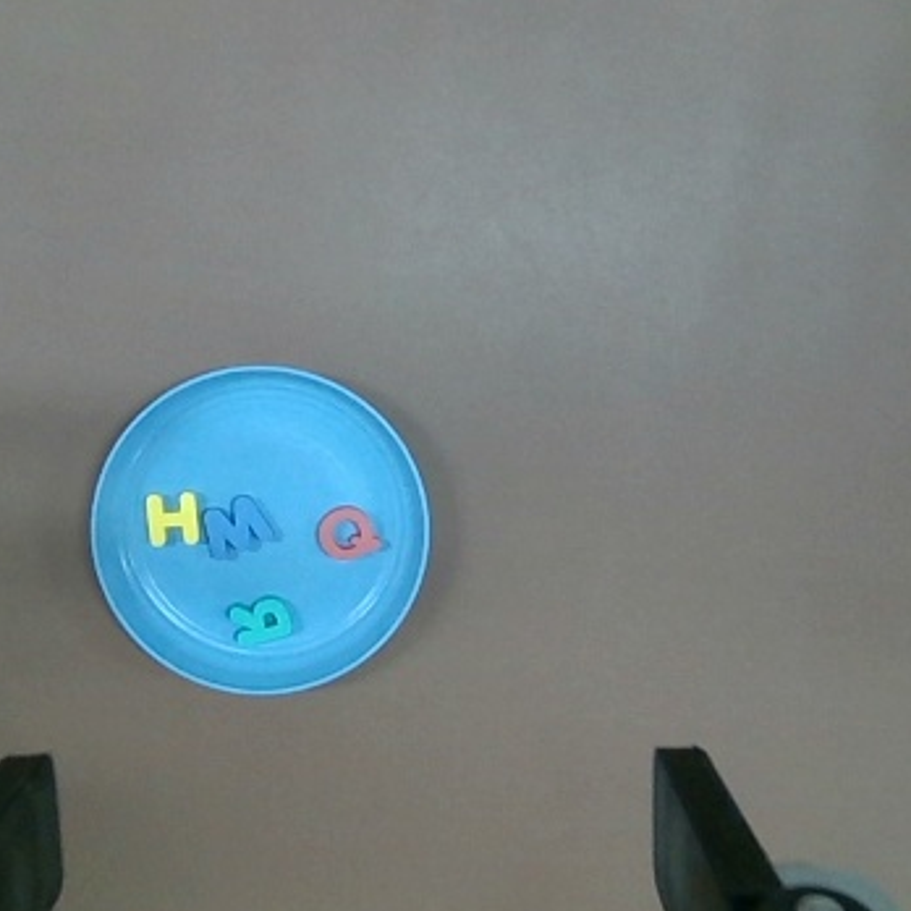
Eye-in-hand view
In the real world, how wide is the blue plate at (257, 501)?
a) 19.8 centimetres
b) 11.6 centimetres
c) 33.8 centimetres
a
